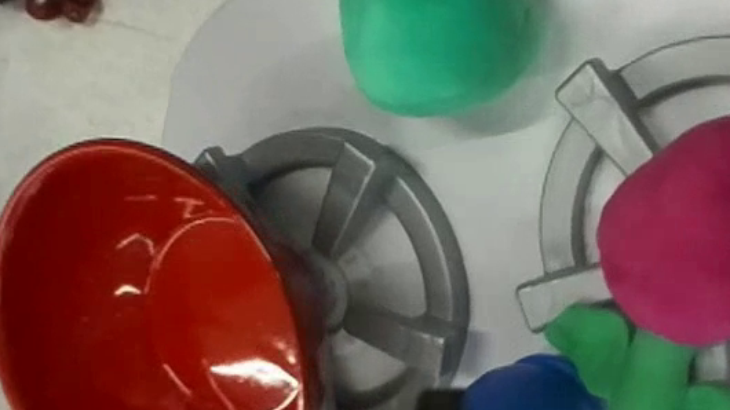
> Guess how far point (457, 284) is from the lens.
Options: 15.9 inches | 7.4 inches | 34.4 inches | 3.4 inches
15.9 inches
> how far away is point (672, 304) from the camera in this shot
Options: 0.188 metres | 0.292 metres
0.292 metres
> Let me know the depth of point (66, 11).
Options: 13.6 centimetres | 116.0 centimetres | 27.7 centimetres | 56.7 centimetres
116.0 centimetres
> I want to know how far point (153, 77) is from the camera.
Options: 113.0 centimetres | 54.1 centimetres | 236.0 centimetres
113.0 centimetres
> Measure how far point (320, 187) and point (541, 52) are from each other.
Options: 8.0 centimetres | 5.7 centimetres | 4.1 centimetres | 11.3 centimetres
11.3 centimetres
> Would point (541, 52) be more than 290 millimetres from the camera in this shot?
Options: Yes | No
Yes
